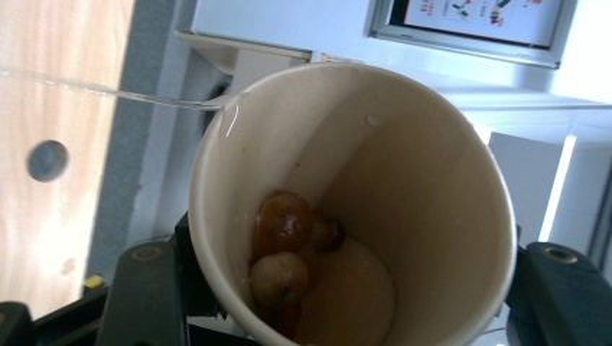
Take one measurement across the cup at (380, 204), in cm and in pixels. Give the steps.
Physical size ≈ 7.5 cm
Edge pixels: (189, 204), (510, 204)
Size in pixels = 510 - 189 = 321 px
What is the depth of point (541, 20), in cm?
128.6
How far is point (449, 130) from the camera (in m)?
0.09
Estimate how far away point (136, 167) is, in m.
1.42
